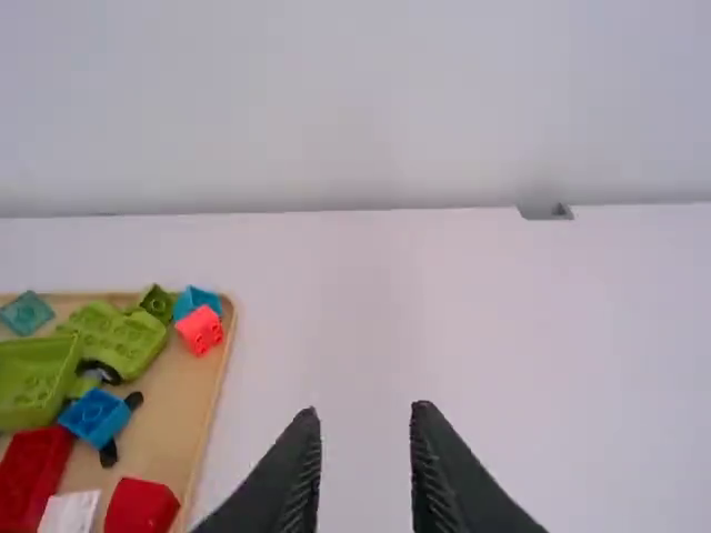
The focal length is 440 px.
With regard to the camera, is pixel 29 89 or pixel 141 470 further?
pixel 29 89

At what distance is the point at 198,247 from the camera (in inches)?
19.84

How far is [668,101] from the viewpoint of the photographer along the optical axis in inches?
19.84

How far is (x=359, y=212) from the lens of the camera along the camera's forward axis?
1.827 feet

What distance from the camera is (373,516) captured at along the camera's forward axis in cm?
28.9

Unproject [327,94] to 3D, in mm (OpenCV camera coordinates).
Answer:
(-43, -199, 488)

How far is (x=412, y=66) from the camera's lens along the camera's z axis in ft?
1.55

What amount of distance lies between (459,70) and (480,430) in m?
0.37

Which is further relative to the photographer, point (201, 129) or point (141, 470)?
point (201, 129)

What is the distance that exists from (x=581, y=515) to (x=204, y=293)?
354 mm

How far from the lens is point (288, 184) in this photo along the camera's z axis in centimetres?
56.0

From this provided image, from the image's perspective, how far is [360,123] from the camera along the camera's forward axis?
512 millimetres

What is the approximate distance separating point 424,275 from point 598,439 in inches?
8.56

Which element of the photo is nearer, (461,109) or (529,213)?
(461,109)

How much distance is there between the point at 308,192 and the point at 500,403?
0.35 metres

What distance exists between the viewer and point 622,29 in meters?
0.45

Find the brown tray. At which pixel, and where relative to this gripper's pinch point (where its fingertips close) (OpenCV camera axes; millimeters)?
(169,416), offset (-154, 81, 244)

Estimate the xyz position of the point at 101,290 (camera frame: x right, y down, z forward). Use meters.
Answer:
(-0.275, 0.020, 0.449)
